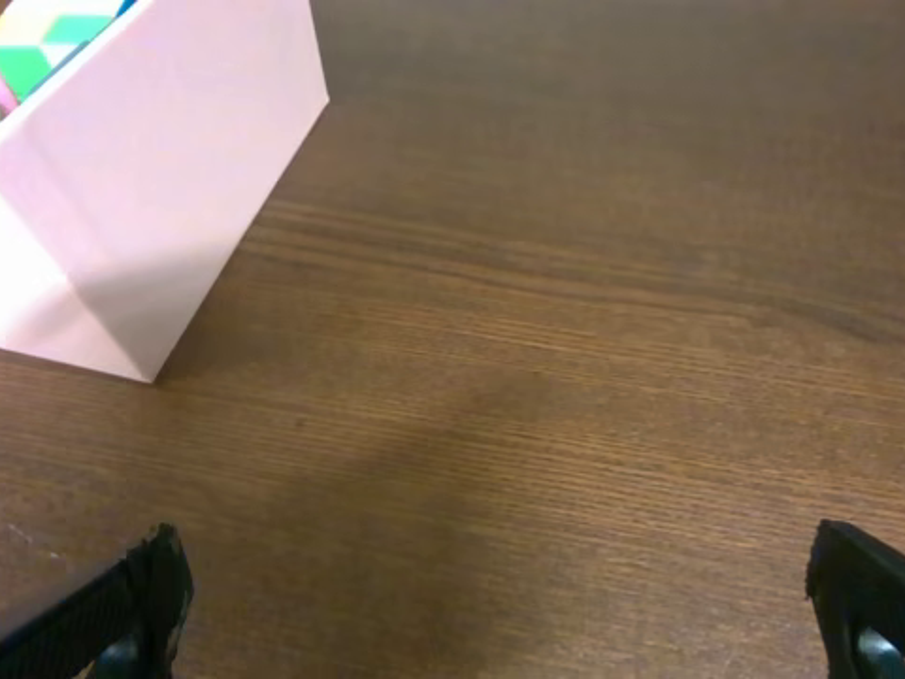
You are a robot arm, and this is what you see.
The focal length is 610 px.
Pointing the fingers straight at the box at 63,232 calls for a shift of 12 centimeters left and 3 centimeters up.
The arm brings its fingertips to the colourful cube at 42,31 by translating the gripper 20 centimeters left, 8 centimeters up and 23 centimeters forward.
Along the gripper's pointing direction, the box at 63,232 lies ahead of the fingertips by 10 centimeters.
